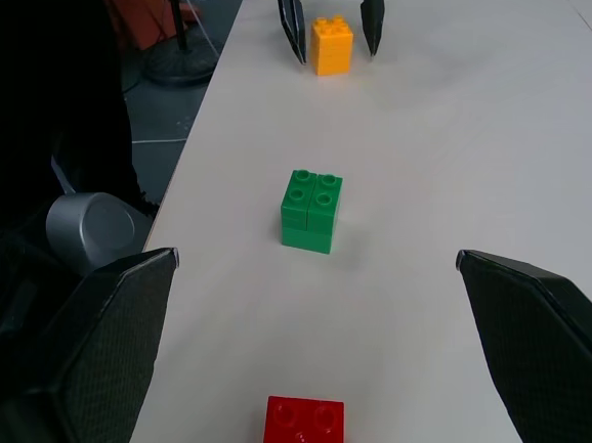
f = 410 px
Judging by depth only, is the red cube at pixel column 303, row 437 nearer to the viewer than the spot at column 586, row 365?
No
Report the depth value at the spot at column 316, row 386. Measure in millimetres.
It's roughly 192 millimetres from the lens.
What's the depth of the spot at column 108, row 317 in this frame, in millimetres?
Estimated at 64 millimetres.
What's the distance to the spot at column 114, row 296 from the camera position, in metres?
Estimated at 0.067 metres.
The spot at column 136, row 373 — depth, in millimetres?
75 millimetres.
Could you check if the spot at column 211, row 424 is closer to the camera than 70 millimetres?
No
